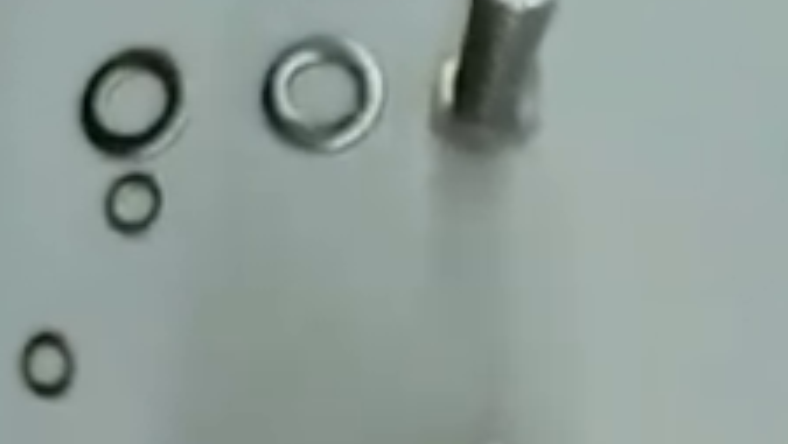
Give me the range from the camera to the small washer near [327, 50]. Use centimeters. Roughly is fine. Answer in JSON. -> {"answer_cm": 21}
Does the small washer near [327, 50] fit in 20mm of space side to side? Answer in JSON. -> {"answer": false}
